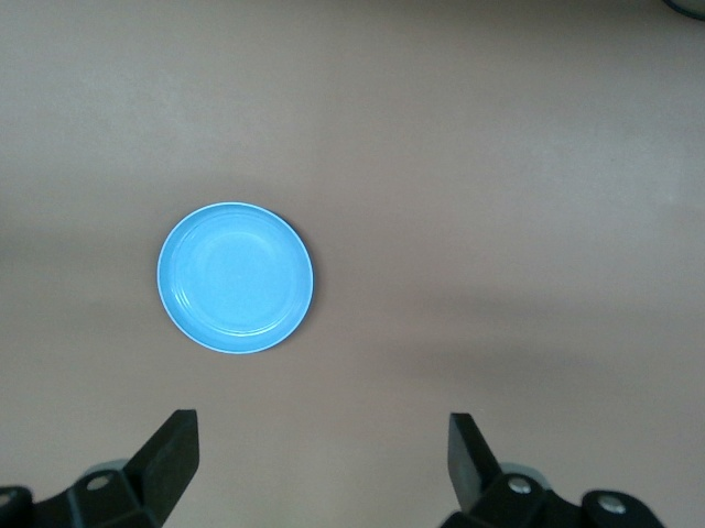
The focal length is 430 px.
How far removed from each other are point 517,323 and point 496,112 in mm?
285

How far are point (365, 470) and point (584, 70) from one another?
62.2 cm

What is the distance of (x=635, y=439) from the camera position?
0.622m

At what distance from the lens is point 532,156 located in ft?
1.825

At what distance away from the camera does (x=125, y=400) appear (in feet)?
1.947

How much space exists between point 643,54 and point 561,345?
1.300 feet

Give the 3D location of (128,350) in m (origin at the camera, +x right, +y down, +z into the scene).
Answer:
(-0.312, 0.116, 0.582)

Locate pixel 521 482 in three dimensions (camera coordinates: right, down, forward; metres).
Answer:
(0.041, 0.053, 0.103)

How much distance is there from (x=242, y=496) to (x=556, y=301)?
0.532 meters

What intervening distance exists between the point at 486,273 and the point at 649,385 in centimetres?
29.8

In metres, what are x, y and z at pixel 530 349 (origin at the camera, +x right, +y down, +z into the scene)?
(0.246, 0.118, 0.598)

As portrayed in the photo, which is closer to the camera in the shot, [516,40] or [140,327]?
[516,40]

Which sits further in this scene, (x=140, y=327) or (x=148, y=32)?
(x=140, y=327)

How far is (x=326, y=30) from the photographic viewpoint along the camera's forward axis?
52.4 centimetres

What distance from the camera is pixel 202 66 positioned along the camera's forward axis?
1.726 feet

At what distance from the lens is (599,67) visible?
0.541 metres

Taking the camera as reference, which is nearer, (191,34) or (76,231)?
(191,34)

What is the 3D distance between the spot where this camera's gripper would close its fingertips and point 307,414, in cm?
46.9

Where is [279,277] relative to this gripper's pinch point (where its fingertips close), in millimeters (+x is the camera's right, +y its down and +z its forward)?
(-90, -44, 401)

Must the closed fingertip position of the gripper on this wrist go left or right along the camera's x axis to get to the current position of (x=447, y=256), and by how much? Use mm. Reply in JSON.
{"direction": "right", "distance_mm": 135}

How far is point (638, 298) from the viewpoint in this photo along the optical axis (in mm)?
592

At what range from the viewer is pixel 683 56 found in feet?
1.777

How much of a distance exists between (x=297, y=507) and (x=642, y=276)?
0.596 metres

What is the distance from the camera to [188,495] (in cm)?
62.0

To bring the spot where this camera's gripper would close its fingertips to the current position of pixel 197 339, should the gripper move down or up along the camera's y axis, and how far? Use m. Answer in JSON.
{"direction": "down", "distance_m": 0.038}
